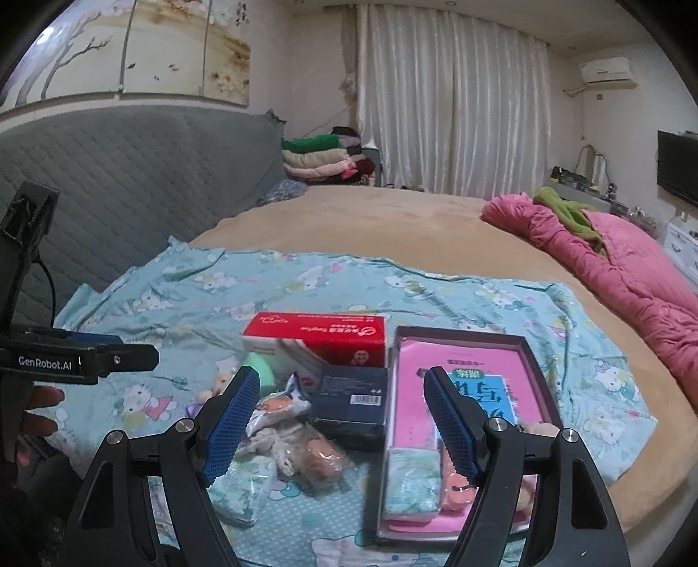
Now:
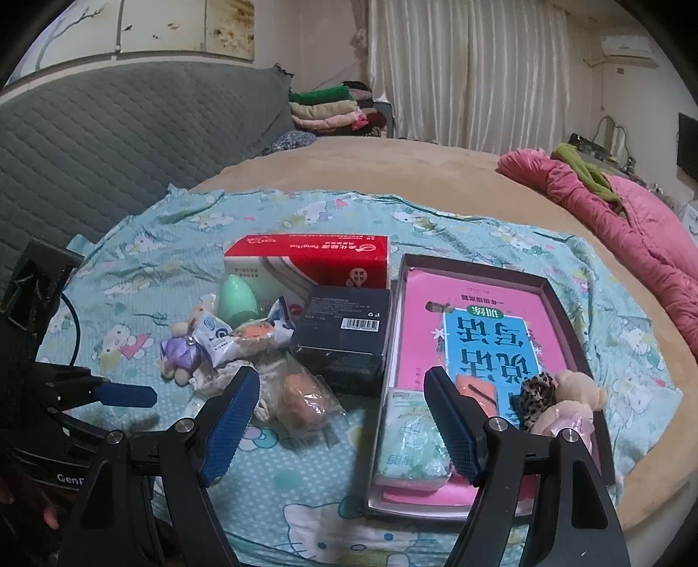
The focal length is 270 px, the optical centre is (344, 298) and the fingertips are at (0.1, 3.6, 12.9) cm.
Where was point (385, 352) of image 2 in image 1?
[386, 420]
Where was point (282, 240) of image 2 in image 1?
[293, 321]
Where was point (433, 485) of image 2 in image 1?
[427, 517]
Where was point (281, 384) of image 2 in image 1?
[304, 449]
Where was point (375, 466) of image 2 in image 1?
[382, 505]
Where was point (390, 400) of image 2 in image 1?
[390, 456]
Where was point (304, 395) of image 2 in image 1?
[324, 456]
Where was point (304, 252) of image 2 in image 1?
[314, 335]
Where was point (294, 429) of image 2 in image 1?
[315, 482]
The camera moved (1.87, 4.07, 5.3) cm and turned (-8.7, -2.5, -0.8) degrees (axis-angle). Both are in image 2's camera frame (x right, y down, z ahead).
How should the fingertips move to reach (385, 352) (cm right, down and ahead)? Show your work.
Same point in image 1: (386, 420)
Lens distortion: too large to triangulate
Depth ≈ 19.4 cm
Right of the camera = (x - centre x) · depth / focal length = (385 - 344) · 19.4 / 270 = 2.9 cm
Down from the camera = (y - centre y) · depth / focal length = (352 - 298) · 19.4 / 270 = 3.9 cm
Offset = (right, down, depth) - fingertips = (2.9, 3.9, 19.4) - (0.1, 3.6, 12.9) = (2.8, 0.3, 6.5) cm
Would the fingertips close on that exact spot? no
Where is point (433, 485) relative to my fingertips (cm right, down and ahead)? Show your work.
Same point in image 1: (427, 517)
Lens distortion: too large to triangulate
Depth ≈ 14.3 cm
Right of the camera ≈ 6.0 cm
Down from the camera ≈ 12.6 cm
Offset = (right, down, depth) - fingertips = (6.0, 12.6, 14.3) - (0.1, 3.6, 12.9) = (5.9, 9.0, 1.4) cm
Would the fingertips close on that exact spot? no
